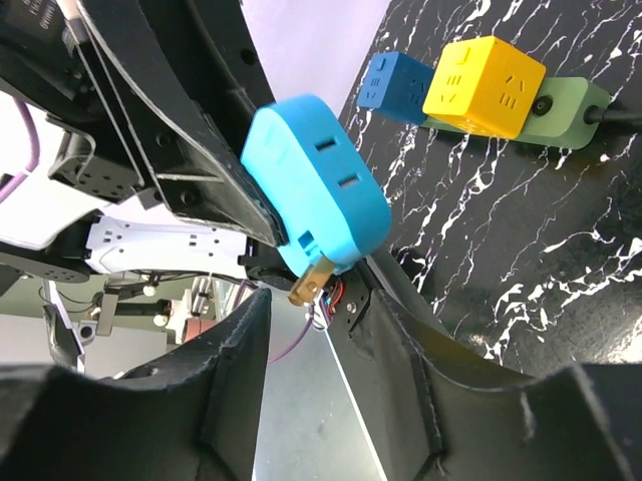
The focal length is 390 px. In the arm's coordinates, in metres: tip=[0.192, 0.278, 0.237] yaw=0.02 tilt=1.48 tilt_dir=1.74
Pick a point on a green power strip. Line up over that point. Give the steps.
Green power strip: pixel (572, 100)
Going straight down, the gripper lands at: (630, 362)
Gap right in the picture ~ 0.046 m, after correcting for the viewing angle (in raw pixels, the point is left of the landing spot)
Gap up in the picture ~ 0.175 m
Picture right, in the arm's axes = (cos(yaw), sin(yaw)) = (cos(0.02), sin(0.02)) = (1.000, 0.020)
Picture up, in the arm's axes = (-sin(yaw), cos(yaw)) = (-0.020, 1.000)
Move = gap right * picture right + gap up * picture up = 0.046 * (1.000, 0.020) + 0.175 * (-0.020, 1.000) = (0.042, 0.176) m
Goal = tip + move = (0.192, 0.278) + (0.042, 0.176) = (0.234, 0.454) m
Length of the move = sqrt(0.042**2 + 0.176**2) = 0.181 m
Lined up before the move (within 0.02 m)? 0.181 >= 0.02, so no
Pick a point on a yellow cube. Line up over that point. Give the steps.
Yellow cube: pixel (484, 85)
Going straight down, the gripper lands at: (630, 362)
Gap right in the picture ~ 0.016 m, after correcting for the viewing angle (in raw pixels, the point is left of the landing spot)
Gap up in the picture ~ 0.188 m
Picture right, in the arm's axes = (cos(yaw), sin(yaw)) = (cos(0.02), sin(0.02)) = (1.000, 0.020)
Picture up, in the arm's axes = (-sin(yaw), cos(yaw)) = (-0.020, 1.000)
Move = gap right * picture right + gap up * picture up = 0.016 * (1.000, 0.020) + 0.188 * (-0.020, 1.000) = (0.012, 0.188) m
Goal = tip + move = (0.192, 0.278) + (0.012, 0.188) = (0.204, 0.466) m
Length of the move = sqrt(0.012**2 + 0.188**2) = 0.188 m
Lined up before the move (within 0.02 m)? 0.188 >= 0.02, so no
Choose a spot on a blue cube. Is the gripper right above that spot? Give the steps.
Blue cube: pixel (399, 78)
Going straight down, the gripper lands at: (630, 362)
Gap right in the picture ~ -0.065 m
Gap up in the picture ~ 0.290 m
Picture right, in the arm's axes = (cos(yaw), sin(yaw)) = (cos(0.02), sin(0.02)) = (1.000, 0.020)
Picture up, in the arm's axes = (-sin(yaw), cos(yaw)) = (-0.020, 1.000)
Move = gap right * picture right + gap up * picture up = -0.065 * (1.000, 0.020) + 0.290 * (-0.020, 1.000) = (-0.071, 0.289) m
Goal = tip + move = (0.192, 0.278) + (-0.071, 0.289) = (0.121, 0.567) m
Length of the move = sqrt((-0.071)**2 + 0.289**2) = 0.298 m
Lined up (within 0.02 m)? 0.298 >= 0.02, so no
